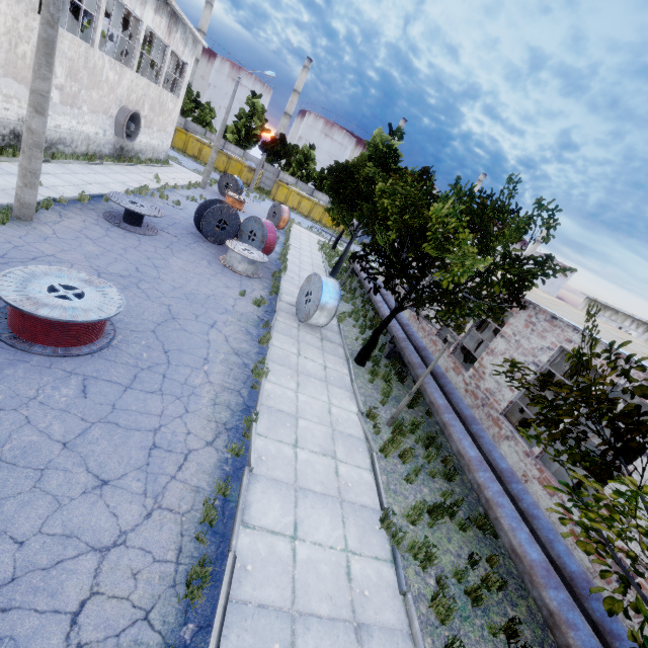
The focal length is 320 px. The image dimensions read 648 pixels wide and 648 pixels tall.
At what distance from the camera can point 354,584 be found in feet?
17.2

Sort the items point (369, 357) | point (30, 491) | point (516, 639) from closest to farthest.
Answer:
point (30, 491)
point (516, 639)
point (369, 357)

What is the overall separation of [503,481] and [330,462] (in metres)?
4.46

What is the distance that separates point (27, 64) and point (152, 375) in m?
15.3

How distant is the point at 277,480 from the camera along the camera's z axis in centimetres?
625

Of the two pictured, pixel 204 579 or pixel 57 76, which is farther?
pixel 57 76

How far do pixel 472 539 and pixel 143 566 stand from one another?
6.78 metres

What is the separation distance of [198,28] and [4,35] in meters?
72.7

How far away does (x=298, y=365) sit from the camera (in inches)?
406

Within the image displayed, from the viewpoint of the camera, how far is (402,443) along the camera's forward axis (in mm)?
9297

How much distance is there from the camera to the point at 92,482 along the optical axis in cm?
472

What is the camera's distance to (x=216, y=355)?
8688mm

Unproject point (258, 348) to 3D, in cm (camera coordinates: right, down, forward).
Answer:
(-202, 77, 1001)

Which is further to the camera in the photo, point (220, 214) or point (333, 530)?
point (220, 214)

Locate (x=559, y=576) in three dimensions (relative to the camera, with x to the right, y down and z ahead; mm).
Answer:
(4547, 4879, 6258)

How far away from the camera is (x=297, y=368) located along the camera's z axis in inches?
398

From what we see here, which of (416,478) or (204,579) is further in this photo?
(416,478)

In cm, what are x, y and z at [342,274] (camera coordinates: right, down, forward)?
(133, -349, 2302)

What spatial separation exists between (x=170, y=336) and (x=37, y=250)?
4.56m

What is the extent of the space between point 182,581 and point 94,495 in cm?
172

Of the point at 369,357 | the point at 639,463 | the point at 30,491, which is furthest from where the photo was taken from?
the point at 369,357

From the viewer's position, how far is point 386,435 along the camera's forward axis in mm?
9258

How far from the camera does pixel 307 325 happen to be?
13.3m
